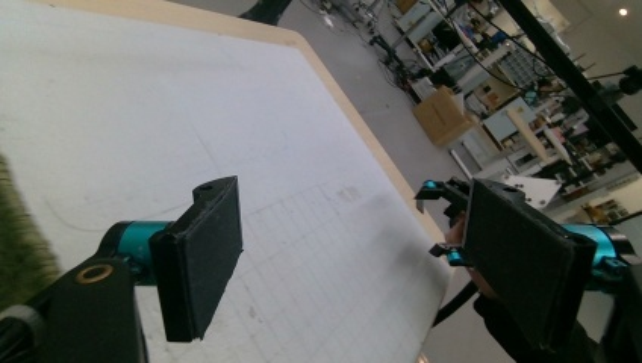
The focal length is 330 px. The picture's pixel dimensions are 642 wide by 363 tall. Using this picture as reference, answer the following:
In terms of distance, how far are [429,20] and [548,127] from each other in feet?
7.303

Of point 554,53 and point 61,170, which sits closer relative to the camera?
point 61,170

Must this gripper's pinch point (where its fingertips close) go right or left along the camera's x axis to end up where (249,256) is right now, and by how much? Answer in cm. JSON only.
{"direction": "left", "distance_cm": 7.7}

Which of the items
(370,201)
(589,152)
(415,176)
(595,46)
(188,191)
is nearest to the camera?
(188,191)

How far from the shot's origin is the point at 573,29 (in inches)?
160.59

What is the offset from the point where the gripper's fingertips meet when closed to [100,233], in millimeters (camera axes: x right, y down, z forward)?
(-167, 30, 119)

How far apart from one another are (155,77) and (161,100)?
32 mm

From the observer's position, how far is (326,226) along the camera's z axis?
40.7cm

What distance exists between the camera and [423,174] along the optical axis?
2.599m

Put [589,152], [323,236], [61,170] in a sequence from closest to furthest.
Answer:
[61,170]
[323,236]
[589,152]

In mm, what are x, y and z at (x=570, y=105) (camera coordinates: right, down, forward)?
(3389, -1042, 4437)

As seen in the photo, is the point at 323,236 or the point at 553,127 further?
the point at 553,127

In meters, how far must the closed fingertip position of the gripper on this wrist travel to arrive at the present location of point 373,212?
0.394

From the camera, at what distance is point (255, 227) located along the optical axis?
329 millimetres

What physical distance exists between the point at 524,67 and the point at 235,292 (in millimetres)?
5200

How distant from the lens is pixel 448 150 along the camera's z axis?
3.470 meters

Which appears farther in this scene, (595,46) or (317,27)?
(595,46)

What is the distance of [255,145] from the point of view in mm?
395

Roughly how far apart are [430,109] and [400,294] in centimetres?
294.6

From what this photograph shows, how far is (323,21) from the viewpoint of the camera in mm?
2931

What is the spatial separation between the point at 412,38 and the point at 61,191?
4.483 m

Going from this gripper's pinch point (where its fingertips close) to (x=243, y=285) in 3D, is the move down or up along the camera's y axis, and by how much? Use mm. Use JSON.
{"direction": "down", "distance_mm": 83}

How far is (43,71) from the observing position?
268 millimetres

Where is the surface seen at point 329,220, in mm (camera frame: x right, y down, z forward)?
(10, 49, 417)

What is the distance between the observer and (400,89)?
3418mm

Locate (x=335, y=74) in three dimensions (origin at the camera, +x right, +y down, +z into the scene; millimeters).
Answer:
(107, -801, 2465)

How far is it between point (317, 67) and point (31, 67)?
487 millimetres
